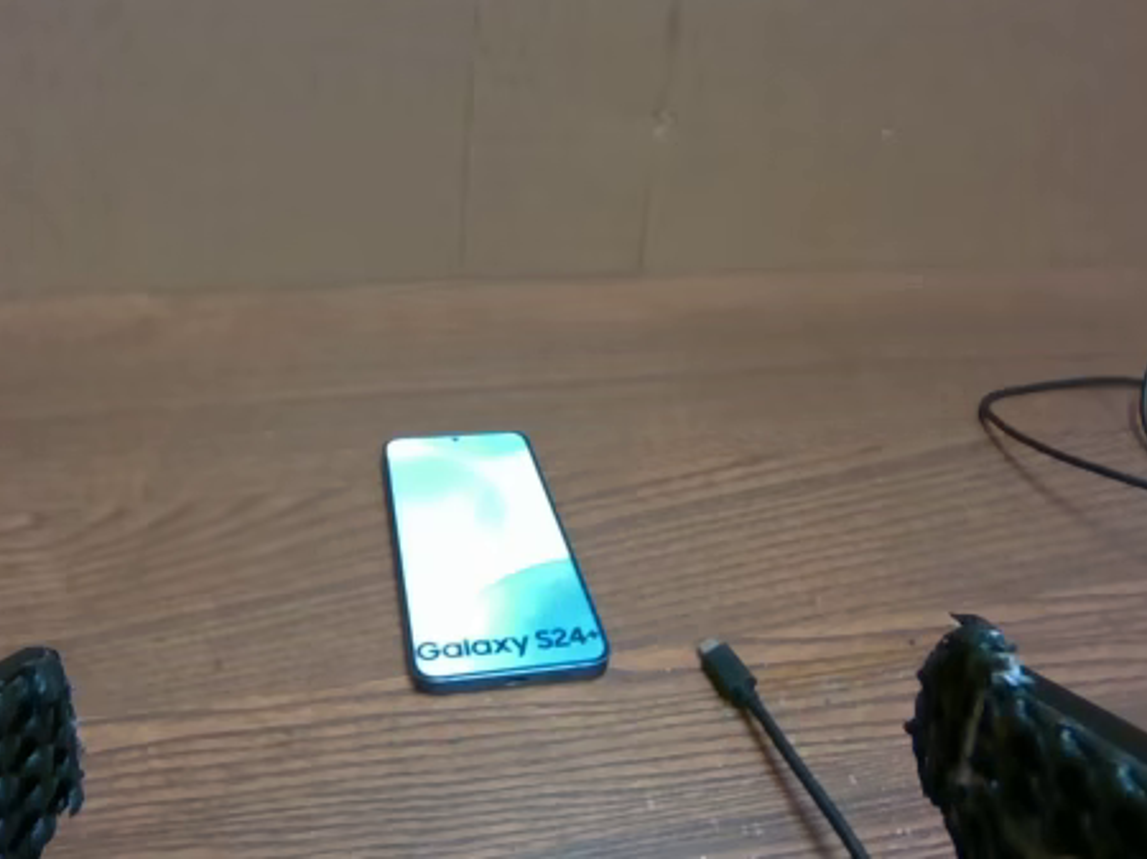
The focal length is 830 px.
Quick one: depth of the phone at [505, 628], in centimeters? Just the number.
31.6
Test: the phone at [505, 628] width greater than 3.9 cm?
Yes.
